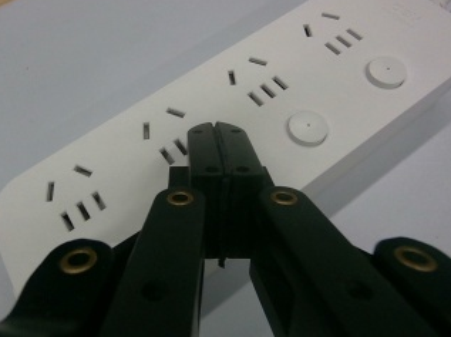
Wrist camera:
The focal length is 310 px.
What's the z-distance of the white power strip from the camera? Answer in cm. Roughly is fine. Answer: around 12 cm
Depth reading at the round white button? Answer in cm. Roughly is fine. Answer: around 11 cm
